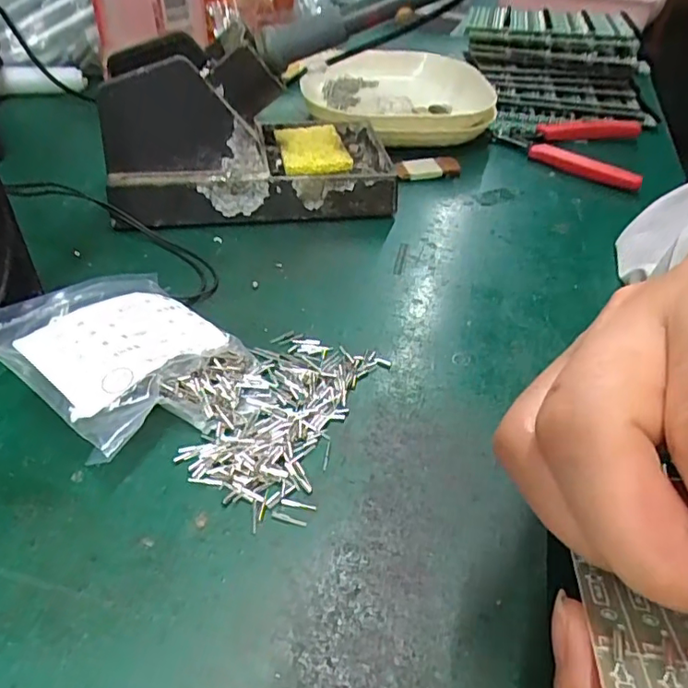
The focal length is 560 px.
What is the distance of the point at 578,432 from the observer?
0.108m

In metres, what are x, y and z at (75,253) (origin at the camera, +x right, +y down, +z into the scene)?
(-0.138, -0.047, 0.288)

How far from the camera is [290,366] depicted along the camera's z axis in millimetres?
237

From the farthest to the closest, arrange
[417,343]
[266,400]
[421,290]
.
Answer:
[421,290]
[417,343]
[266,400]

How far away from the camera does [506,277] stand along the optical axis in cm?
29.7

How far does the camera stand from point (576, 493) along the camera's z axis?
108 millimetres

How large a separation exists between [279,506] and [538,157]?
0.323 metres

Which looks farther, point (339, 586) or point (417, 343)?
point (417, 343)

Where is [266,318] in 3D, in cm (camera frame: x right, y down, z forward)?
(-3.6, -1.2, 26.1)

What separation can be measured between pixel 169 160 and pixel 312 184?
7.7 centimetres

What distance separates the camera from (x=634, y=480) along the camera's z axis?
0.336 ft

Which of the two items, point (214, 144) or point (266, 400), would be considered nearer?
point (266, 400)

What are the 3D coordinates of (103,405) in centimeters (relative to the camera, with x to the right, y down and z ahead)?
(-8.3, 2.1, 19.3)

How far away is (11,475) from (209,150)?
18.5 cm

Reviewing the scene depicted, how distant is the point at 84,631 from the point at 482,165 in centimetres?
36.1

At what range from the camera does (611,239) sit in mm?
327

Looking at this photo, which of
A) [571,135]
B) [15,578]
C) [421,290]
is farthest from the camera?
[571,135]

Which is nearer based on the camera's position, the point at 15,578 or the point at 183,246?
the point at 15,578

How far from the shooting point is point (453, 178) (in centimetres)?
37.3

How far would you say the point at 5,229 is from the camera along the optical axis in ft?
0.727

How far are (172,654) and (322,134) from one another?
0.285 metres

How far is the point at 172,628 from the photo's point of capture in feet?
0.529

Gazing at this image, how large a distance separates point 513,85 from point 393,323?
312mm
